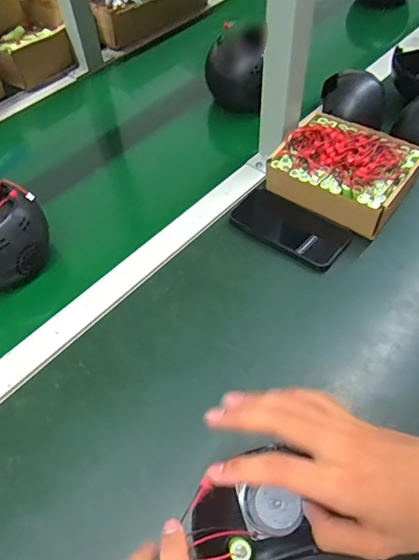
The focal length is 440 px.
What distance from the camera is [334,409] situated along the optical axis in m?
0.320

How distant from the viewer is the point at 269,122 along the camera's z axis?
625 millimetres

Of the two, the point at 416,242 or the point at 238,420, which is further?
the point at 416,242

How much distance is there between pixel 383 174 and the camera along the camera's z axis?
0.551 m

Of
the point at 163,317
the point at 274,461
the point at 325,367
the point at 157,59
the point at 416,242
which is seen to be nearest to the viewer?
the point at 274,461

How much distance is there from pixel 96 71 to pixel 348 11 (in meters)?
0.612

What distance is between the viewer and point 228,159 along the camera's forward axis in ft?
2.692

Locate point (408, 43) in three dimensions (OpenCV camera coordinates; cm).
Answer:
(40.6, -48.0, 92.7)

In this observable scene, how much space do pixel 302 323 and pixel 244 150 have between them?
41.0cm

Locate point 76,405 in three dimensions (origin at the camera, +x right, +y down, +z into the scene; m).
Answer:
(-0.135, 0.129, 0.441)

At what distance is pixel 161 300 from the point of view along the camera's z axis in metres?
0.521

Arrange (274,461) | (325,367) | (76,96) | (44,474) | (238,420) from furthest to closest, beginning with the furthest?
1. (76,96)
2. (325,367)
3. (44,474)
4. (238,420)
5. (274,461)

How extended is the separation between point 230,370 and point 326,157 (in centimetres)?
30.4

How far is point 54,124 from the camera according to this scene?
34.63 inches

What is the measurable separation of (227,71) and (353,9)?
0.532 metres

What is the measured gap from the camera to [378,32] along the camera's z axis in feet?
3.659

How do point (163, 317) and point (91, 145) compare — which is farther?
point (91, 145)

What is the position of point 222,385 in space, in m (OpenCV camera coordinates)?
(0.013, 0.110, 0.450)

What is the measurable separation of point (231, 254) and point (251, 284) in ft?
0.178

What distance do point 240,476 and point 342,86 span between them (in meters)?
0.615

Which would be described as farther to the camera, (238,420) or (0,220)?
(0,220)

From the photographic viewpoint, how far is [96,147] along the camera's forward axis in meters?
0.953

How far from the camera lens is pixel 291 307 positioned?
19.65 inches
